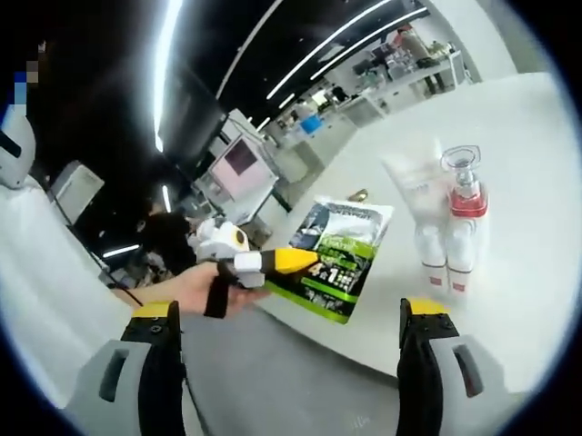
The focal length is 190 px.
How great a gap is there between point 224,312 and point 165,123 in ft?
3.11

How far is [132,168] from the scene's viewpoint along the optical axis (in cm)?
273.7

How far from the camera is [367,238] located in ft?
0.68

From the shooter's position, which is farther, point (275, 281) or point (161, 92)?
point (161, 92)

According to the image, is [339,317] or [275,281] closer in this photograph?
[339,317]

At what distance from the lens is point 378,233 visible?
0.20 meters

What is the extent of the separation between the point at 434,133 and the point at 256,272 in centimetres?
65.1

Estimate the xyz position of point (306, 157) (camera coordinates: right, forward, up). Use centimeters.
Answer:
(37.1, 373.3, 122.3)

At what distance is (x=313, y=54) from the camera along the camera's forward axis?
3.62 metres

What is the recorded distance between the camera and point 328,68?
13.667ft

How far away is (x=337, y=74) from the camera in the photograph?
418.9cm

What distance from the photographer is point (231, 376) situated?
28.4cm

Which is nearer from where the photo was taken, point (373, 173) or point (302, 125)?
point (373, 173)

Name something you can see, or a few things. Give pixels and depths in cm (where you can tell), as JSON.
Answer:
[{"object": "flat green-and-black packet", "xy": [343, 256], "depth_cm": 20.9}, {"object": "white tabletop", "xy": [527, 154]}]

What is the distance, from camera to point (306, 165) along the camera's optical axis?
3.89 m

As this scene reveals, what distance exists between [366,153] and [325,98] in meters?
5.10

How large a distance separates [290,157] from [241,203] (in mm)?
3178

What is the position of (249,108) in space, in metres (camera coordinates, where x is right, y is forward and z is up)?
(-1.143, 4.931, 3.237)
